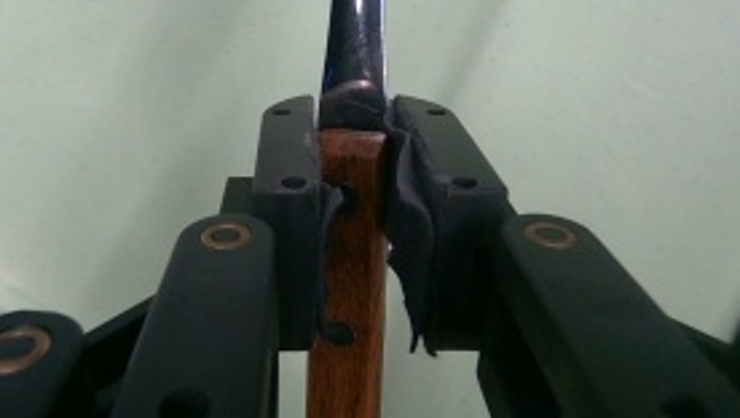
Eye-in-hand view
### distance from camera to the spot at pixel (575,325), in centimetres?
6.2 cm

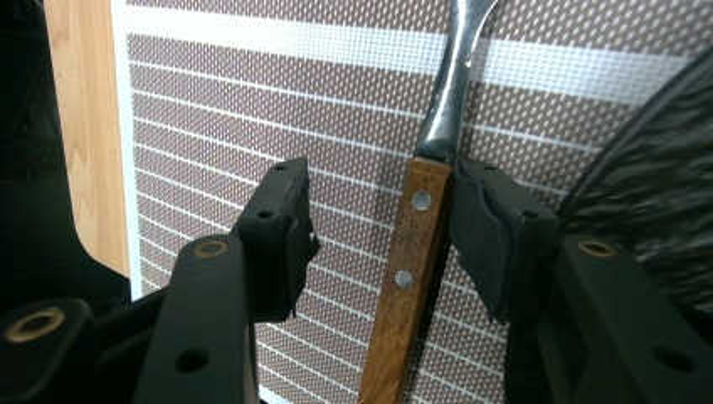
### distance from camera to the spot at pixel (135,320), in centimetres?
6.7 cm

